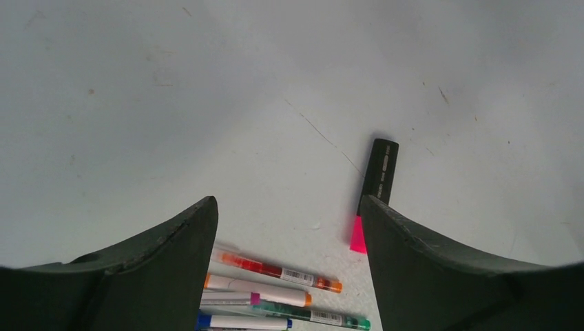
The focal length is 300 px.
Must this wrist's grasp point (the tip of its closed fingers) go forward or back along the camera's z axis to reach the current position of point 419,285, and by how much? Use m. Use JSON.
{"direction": "back", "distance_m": 0.069}

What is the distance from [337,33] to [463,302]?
25.9 centimetres

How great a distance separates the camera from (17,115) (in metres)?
0.24

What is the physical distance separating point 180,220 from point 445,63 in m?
0.29

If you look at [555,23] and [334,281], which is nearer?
[334,281]

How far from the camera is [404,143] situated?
11.13 inches

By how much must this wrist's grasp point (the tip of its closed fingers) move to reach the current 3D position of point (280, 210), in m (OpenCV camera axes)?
(-0.010, 0.022, 0.118)

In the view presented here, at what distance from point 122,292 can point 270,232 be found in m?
0.20

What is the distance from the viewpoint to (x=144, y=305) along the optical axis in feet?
0.25

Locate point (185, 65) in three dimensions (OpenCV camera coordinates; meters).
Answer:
(-0.093, -0.086, 0.254)

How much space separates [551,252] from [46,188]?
0.48m

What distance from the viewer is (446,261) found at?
0.07 meters

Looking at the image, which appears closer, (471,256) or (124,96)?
(471,256)

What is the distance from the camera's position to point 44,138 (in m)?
0.24

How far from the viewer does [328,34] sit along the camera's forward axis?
27.0 cm

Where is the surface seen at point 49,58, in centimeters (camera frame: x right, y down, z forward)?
(-20.0, -8.7, 23.9)

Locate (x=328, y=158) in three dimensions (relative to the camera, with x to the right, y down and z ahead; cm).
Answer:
(3.2, -0.7, 27.3)

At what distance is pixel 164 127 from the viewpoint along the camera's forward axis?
0.25m

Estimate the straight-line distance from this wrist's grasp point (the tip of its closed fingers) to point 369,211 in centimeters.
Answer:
4.1

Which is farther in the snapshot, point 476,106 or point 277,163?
point 476,106

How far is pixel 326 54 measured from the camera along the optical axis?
27.0cm

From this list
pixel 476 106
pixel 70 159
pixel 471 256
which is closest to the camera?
pixel 471 256

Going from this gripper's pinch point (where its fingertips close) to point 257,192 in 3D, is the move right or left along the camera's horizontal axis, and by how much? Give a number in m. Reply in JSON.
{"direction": "left", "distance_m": 0.030}

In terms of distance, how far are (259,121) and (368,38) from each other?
0.424ft

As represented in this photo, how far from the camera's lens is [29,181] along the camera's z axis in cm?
23.9

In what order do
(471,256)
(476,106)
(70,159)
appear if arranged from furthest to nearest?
1. (476,106)
2. (70,159)
3. (471,256)

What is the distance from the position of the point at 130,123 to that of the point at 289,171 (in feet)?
0.47
